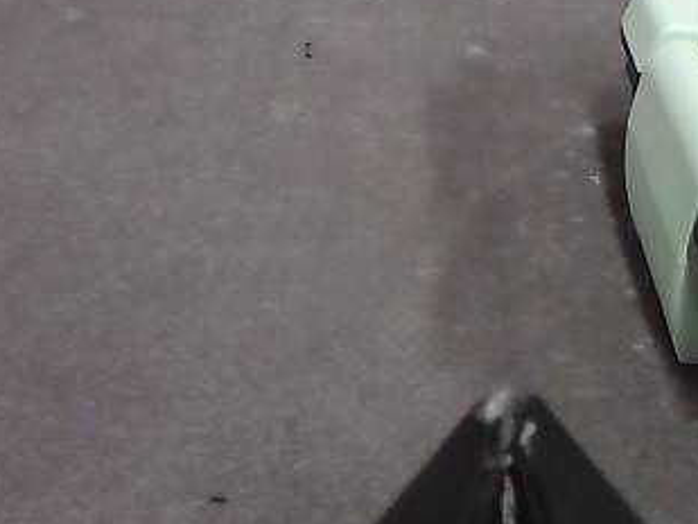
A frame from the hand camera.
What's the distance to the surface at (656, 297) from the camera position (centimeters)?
The depth is 32.6 cm.
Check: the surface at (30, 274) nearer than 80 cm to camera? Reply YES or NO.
YES.
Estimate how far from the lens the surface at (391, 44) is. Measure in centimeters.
The depth is 46.7 cm.
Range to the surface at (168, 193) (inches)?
The camera is 14.4 in from the surface at (168, 193).
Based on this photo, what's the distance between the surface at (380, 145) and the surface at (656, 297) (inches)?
Just about 4.9 in.
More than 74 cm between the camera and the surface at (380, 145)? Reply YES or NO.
NO.
